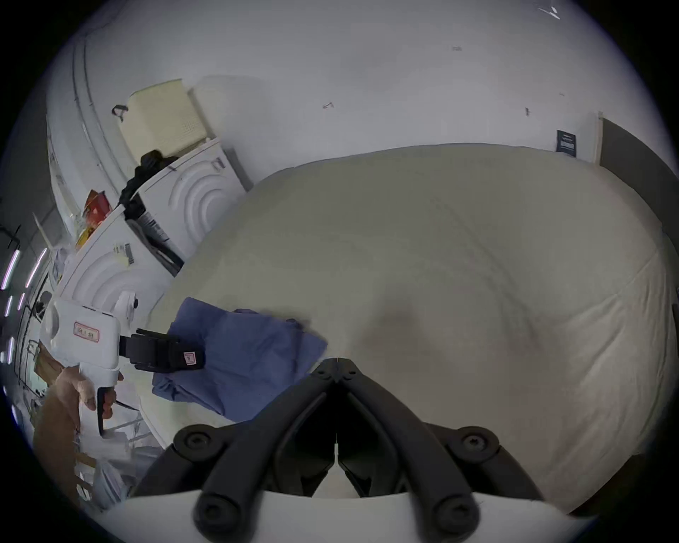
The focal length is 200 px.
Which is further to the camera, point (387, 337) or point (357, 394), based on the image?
point (387, 337)

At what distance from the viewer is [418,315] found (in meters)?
0.237

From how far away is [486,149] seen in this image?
564 mm

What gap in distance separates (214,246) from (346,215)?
0.446 meters

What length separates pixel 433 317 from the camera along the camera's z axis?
228mm

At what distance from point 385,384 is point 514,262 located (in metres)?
0.261

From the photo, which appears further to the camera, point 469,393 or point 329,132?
point 329,132

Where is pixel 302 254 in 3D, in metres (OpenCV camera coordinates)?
(-0.073, -0.035, 0.390)

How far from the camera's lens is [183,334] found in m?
0.239

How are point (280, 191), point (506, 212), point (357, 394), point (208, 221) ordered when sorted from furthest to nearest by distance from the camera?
point (208, 221) > point (280, 191) > point (506, 212) > point (357, 394)

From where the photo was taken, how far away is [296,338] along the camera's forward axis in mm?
251

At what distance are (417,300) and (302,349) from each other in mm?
163

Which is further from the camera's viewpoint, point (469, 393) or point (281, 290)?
point (281, 290)

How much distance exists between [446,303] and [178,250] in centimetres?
91.4

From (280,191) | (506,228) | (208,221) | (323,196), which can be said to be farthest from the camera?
(208,221)

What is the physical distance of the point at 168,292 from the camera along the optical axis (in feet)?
1.596

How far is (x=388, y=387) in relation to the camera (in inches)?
7.56

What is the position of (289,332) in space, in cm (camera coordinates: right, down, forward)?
(-6.6, 7.9, 25.0)

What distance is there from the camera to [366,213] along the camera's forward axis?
42.6 centimetres

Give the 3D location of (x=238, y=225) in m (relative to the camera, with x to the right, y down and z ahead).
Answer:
(-0.340, -0.158, 0.613)

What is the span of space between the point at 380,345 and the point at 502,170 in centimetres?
62.8

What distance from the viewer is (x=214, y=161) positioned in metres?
0.795

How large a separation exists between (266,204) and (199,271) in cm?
32.6
